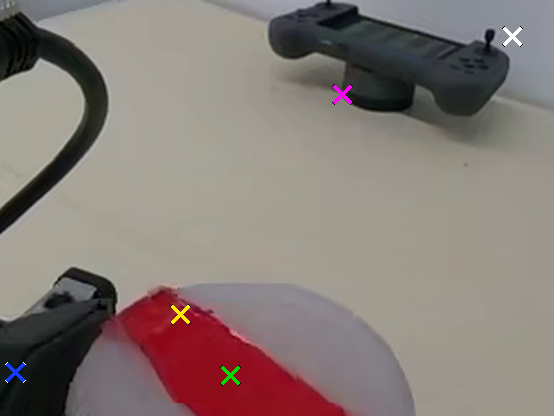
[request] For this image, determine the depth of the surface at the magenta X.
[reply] The camera is 66.9 centimetres from the surface at the magenta X.
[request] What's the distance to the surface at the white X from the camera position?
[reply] Estimated at 66.7 centimetres.
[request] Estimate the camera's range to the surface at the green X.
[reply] 8.5 centimetres, roughly.
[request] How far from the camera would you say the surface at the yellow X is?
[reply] It's 9.2 centimetres away.
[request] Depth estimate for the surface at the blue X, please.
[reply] Depth: 7.2 centimetres.
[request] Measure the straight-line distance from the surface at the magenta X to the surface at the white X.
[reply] I get 16.2 centimetres.
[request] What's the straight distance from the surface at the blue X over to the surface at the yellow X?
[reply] That's roughly 2.4 centimetres.
